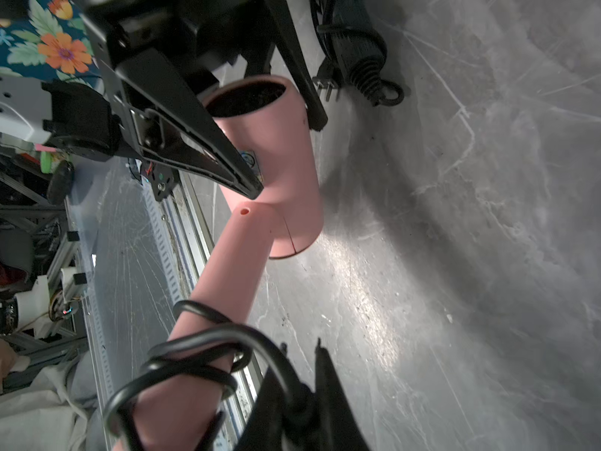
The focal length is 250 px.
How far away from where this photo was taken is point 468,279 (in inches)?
7.71

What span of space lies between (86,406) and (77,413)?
0.04 metres

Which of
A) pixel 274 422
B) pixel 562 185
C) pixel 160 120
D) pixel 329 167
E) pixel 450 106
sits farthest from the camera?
pixel 329 167

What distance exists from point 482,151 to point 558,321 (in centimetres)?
11.6

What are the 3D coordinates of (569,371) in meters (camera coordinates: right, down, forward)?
(0.171, 0.087, 0.168)

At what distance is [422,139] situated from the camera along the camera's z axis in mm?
211

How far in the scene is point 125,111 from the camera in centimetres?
13.6

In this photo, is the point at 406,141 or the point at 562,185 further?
the point at 406,141

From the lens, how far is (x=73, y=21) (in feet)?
1.68

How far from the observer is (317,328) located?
271 millimetres

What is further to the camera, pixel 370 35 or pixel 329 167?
pixel 329 167

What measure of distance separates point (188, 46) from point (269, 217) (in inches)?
4.20

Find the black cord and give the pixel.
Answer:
(194,351)

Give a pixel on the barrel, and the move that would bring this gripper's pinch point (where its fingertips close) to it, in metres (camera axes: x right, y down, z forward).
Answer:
[279,164], offset (-0.011, -0.086, 0.067)

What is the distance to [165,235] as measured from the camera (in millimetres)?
431

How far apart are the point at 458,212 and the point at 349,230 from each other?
0.09m

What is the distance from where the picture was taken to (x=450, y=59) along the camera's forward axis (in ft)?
0.65

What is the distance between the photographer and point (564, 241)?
0.549ft

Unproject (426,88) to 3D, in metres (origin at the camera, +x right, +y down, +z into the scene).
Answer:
(0.103, -0.104, 0.208)
